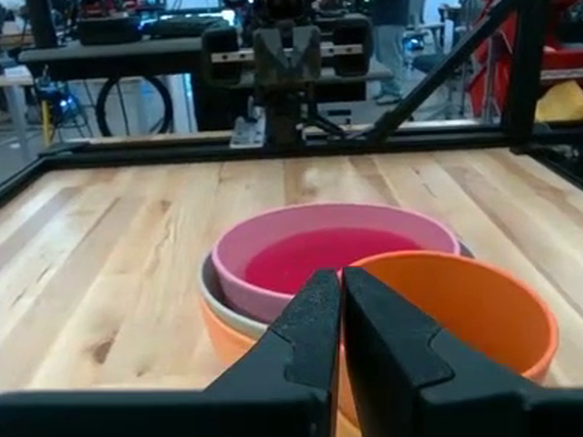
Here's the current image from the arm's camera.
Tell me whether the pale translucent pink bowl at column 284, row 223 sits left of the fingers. Yes.
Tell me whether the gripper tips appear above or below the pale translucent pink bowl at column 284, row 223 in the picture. Below.
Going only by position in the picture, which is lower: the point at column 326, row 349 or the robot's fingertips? The point at column 326, row 349.
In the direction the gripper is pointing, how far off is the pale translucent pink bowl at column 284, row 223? About 0.241 m.
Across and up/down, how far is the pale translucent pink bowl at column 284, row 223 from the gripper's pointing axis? Left by 0.020 m / down by 0.081 m.
